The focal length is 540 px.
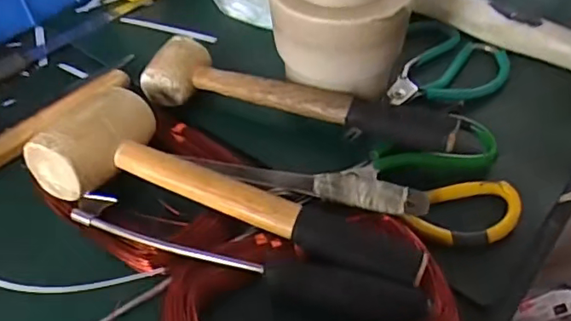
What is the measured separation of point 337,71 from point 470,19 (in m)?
0.174

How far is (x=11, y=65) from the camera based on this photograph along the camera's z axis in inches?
21.51

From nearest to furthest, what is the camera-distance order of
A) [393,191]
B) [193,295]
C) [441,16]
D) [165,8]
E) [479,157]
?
[193,295] → [393,191] → [479,157] → [441,16] → [165,8]

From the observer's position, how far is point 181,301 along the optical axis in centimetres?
33.9

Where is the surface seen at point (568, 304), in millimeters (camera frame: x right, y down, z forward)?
(443, 226, 853)

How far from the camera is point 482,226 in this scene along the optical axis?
0.380m

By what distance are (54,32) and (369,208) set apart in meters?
0.412

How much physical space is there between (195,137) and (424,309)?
229mm

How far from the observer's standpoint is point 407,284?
1.090 feet

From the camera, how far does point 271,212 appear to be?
1.201ft

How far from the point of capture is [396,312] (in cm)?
33.3

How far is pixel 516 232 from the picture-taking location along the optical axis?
1.254 ft

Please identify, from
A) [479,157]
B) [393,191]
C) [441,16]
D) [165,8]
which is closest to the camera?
[393,191]

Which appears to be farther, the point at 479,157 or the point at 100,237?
the point at 479,157

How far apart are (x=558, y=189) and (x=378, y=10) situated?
0.631 ft

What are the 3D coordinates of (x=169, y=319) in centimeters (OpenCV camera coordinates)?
(-7.2, 9.8, 33.4)

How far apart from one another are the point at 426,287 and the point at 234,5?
1.211ft

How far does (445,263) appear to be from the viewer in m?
0.369

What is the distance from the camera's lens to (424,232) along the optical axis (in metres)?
0.377

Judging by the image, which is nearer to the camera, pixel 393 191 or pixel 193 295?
pixel 193 295

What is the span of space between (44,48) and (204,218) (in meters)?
0.299

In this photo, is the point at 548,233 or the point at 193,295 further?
the point at 548,233

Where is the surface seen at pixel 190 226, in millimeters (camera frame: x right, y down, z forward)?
(-69, 47, 391)
